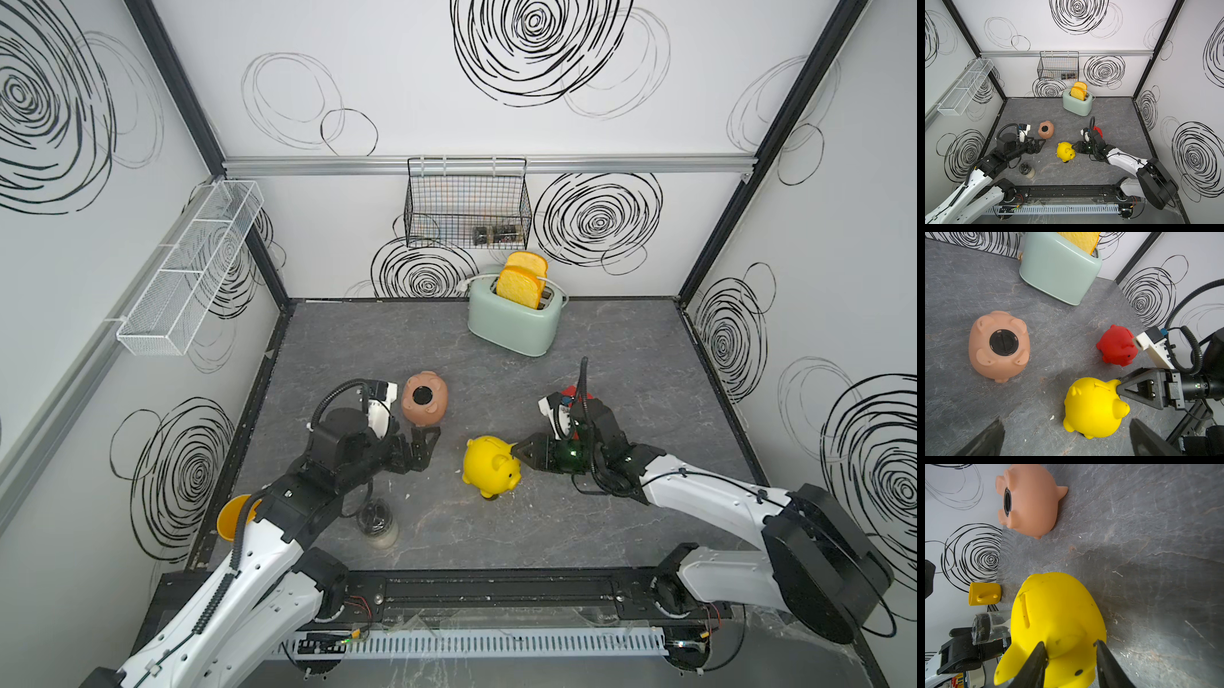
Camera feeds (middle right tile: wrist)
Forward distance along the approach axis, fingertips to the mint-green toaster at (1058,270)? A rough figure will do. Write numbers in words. Thirty-eight centimetres.
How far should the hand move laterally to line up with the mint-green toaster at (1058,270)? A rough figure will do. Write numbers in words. Left: two centimetres.
